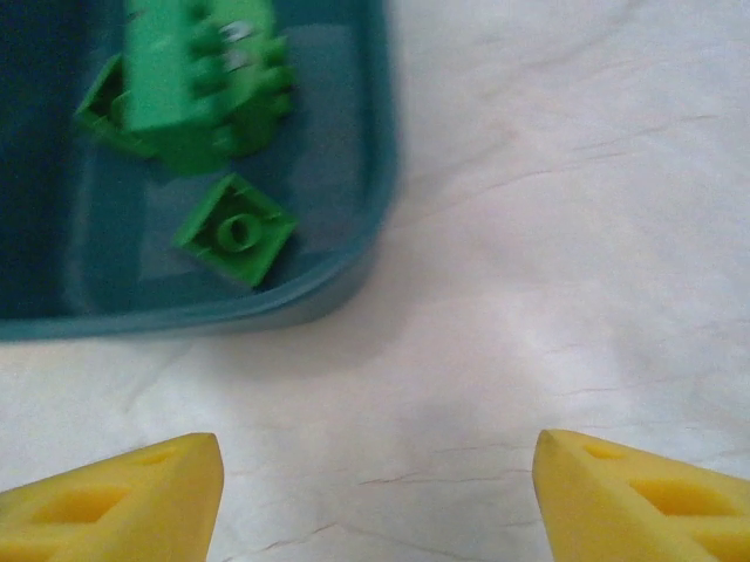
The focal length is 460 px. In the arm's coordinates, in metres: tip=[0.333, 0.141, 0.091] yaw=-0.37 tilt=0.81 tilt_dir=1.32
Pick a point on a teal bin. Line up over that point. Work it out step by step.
Teal bin: at (91, 213)
Where the gripper would land: (402, 451)
Offset right in the picture ≈ -0.136 m
Offset up in the picture ≈ 0.102 m
Picture right, in the arm's axes = (cos(yaw), sin(yaw)) = (cos(-0.37), sin(-0.37)) = (0.932, -0.362)
Picture up, in the arm's axes = (-sin(yaw), cos(yaw)) = (0.362, 0.932)
Move = offset right · picture right + offset up · picture up = -0.136 · (0.932, -0.362) + 0.102 · (0.362, 0.932) = (-0.090, 0.144) m
Target = tip + move = (0.333, 0.141) + (-0.090, 0.144) = (0.243, 0.285) m
Distance to move = √((-0.090)² + 0.144²) = 0.170 m
Lined up already (within 0.02 m)? 0.170 ≥ 0.02, so no
